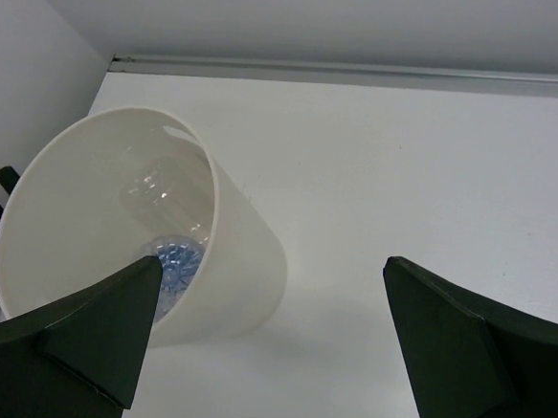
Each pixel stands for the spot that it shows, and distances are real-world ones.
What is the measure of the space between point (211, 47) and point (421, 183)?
1.386ft

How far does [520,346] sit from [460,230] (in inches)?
15.76

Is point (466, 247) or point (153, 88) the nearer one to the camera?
point (466, 247)

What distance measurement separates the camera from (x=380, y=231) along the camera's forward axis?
455 mm

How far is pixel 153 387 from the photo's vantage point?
467 millimetres

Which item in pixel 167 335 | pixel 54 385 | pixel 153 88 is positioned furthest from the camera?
pixel 153 88

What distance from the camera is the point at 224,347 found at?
459mm

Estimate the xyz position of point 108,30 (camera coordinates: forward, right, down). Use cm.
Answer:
(68.2, -31.1, -32.7)

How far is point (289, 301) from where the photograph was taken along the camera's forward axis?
1.497ft

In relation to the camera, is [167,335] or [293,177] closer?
[167,335]

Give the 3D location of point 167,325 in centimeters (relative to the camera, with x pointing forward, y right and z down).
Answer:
(24.1, -7.1, 7.5)

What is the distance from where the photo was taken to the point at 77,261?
0.341 meters

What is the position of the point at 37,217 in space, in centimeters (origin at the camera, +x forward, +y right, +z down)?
(31.5, -20.4, 0.7)

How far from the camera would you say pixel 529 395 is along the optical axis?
0.064 meters

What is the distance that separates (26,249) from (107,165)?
0.097 metres

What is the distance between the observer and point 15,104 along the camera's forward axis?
2.140 ft

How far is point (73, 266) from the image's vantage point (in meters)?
0.336

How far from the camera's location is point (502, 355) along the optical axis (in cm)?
7.2

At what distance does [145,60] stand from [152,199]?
432 mm

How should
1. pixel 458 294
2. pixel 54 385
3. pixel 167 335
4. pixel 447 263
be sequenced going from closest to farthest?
1. pixel 54 385
2. pixel 458 294
3. pixel 167 335
4. pixel 447 263

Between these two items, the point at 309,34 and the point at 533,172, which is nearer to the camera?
the point at 533,172

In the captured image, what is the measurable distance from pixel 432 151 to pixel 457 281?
0.163m

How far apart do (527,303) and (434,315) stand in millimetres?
366
